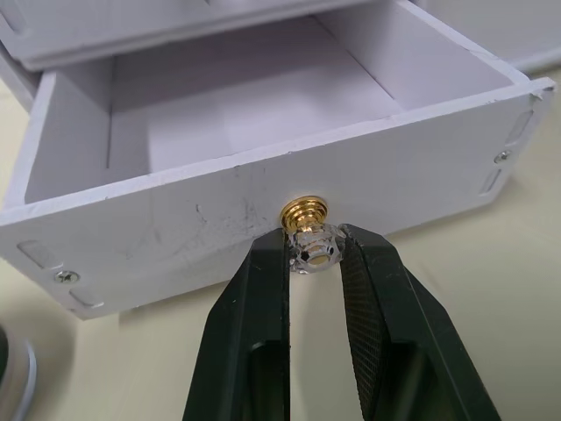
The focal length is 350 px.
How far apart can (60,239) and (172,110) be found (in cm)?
11.2

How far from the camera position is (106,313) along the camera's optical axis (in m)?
0.113

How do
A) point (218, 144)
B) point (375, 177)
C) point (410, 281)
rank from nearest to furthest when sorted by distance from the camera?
1. point (410, 281)
2. point (375, 177)
3. point (218, 144)

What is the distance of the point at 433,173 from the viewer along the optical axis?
104 mm

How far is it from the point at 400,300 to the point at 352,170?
0.039 metres

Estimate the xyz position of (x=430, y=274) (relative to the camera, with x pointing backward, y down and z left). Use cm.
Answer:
(-13.2, 2.5, -5.8)

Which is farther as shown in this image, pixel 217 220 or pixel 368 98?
pixel 368 98

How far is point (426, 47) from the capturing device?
5.20 inches

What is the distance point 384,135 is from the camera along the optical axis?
85mm

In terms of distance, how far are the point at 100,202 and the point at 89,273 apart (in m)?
0.028

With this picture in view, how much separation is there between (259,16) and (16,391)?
159mm

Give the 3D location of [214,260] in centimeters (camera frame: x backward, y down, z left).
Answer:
(-10.5, 1.6, 2.0)

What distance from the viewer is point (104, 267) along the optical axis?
9.5 centimetres

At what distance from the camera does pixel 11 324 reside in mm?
139

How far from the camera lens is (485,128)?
97 mm

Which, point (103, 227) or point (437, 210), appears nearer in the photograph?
point (103, 227)

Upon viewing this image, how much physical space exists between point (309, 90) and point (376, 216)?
96 millimetres

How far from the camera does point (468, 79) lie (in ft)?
0.378

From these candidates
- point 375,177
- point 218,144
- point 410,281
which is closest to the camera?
point 410,281

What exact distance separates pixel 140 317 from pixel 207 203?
72 millimetres

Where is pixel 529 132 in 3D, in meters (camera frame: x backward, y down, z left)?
(-0.104, -0.023, -0.076)

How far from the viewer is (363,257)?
7.5 cm
